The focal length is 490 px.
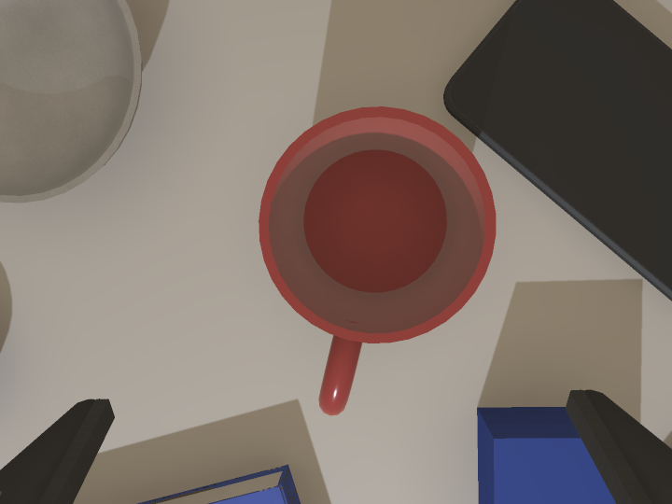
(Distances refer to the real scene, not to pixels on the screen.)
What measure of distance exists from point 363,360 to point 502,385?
64 millimetres

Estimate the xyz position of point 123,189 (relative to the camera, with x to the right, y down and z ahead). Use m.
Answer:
(-0.099, -0.029, 0.230)

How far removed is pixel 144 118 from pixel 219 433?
15.2 cm

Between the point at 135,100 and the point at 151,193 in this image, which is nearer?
the point at 135,100

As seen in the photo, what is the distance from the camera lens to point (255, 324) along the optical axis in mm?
231

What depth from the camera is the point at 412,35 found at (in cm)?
21.5

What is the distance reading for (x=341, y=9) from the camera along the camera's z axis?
21.6cm

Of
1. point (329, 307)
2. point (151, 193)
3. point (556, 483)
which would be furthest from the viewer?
point (151, 193)

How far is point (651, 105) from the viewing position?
20.2 centimetres

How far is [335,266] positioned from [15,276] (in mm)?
155

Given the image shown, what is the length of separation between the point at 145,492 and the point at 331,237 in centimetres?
15.5

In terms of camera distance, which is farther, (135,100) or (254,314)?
(254,314)

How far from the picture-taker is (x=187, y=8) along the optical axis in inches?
8.70

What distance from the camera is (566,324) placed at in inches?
8.66

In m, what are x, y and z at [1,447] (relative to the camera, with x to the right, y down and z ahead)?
(-0.166, 0.097, 0.245)

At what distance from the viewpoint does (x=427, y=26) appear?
0.214 meters

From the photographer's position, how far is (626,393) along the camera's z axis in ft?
0.723
